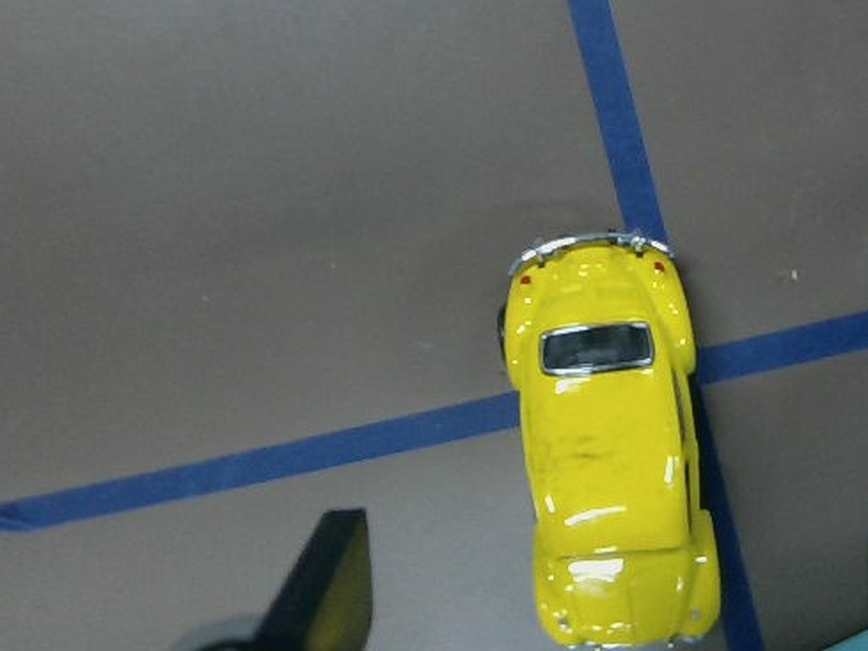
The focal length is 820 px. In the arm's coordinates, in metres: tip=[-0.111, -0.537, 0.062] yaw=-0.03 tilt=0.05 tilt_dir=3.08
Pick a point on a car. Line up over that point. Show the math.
Car: pixel (595, 327)
Spot straight below the gripper: (613, 467)
Error right in the picture ≈ -0.003 m
Error up in the picture ≈ 0.031 m
Picture right, in the arm's axes = (cos(yaw), sin(yaw)) = (cos(-0.03), sin(-0.03)) = (1.000, -0.030)
Picture up, in the arm's axes = (-sin(yaw), cos(yaw)) = (0.030, 1.000)
Move = error right · picture right + error up · picture up = -0.003 · (1.000, -0.030) + 0.031 · (0.030, 1.000) = (-0.002, 0.031) m
Goal = tip + move = (-0.111, -0.537) + (-0.002, 0.031) = (-0.113, -0.506) m
Length of the move = √((-0.002)² + 0.031²) = 0.031 m
Lined up before moving (within 0.02 m)? 0.031 ≥ 0.02, so no
